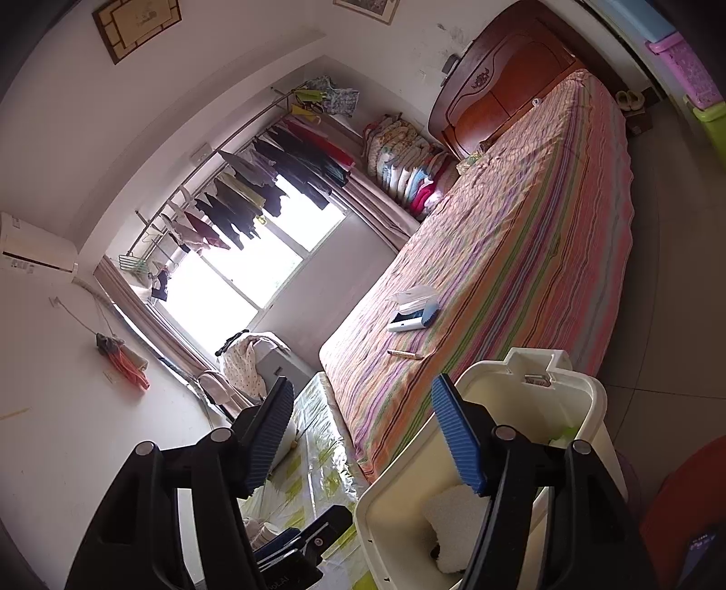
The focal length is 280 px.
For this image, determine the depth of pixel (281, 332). 2.81 meters
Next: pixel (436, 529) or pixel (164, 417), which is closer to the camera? pixel (436, 529)
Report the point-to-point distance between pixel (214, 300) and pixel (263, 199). 1.23 meters
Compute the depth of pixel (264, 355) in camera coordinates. 2.22 meters
